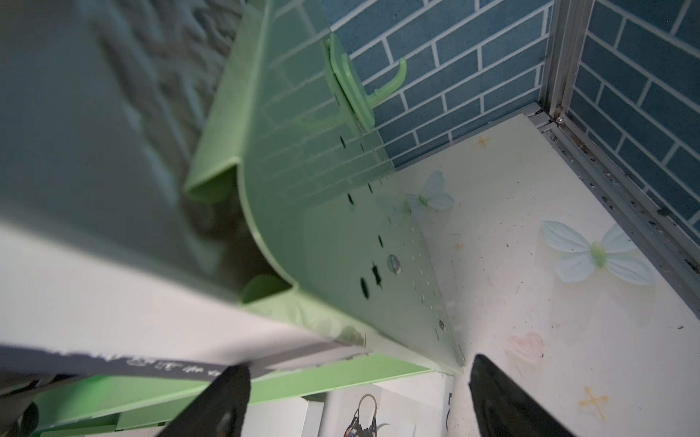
Is the green hook at (357, 88) nearer to the point the photo was taken from than the white-spined book at (95, 189)?
a: No
b: Yes

a

is pixel (360, 104) behind pixel (536, 137) depth-wise
a: Yes
b: No

b

Can you tell if pixel (641, 97) is closer to the camera than pixel (559, 157)?
a: Yes
b: No

a

How far back from the lens is pixel (482, 66)?
a: 18.4 centimetres
b: 39.8 centimetres

b

What distance is pixel (596, 257) from the camera at?
a: 17.4 centimetres
b: 30.7 centimetres
c: 5.6 centimetres
d: 9.9 centimetres

b

How much distance separates the camera from pixel (633, 313)?
a: 48.8 centimetres
b: 15.0 centimetres
c: 27.1 centimetres

c

So how far is pixel (596, 257) from the green hook at (357, 88)?
a: 63.0 centimetres
b: 35.7 centimetres
c: 111.4 centimetres
d: 197.0 centimetres

b

